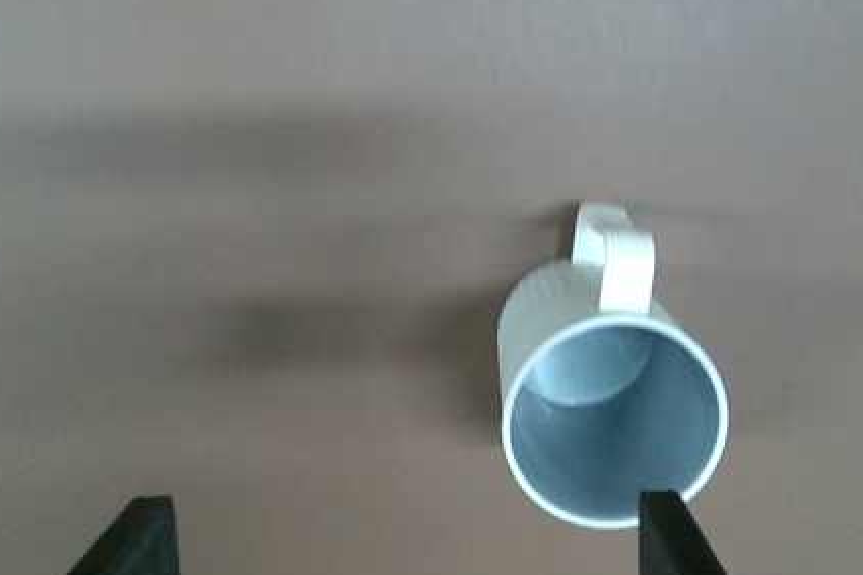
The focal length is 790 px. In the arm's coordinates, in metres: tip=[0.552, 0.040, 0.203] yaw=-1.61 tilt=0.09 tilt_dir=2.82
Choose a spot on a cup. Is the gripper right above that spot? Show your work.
Cup: pixel (614, 399)
Where the gripper would land: (443, 266)
Gap right in the image ≈ 0.076 m
Gap up in the image ≈ -0.061 m
Image right, in the arm's axes = (cos(yaw), sin(yaw)) = (cos(-1.61), sin(-1.61)) = (-0.039, -0.999)
Image up, in the arm's axes = (-sin(yaw), cos(yaw)) = (0.999, -0.039)
Move = gap right × image right + gap up × image up = 0.076 × (-0.039, -0.999) + (-0.061) × (0.999, -0.039) = (-0.064, -0.074) m
Target = tip + move = (0.552, 0.040) + (-0.064, -0.074) = (0.488, -0.034) m
Length of the move = √((-0.064)² + (-0.074)²) = 0.098 m
Lined up (within 0.02 m)? 0.098 ≥ 0.02, so no
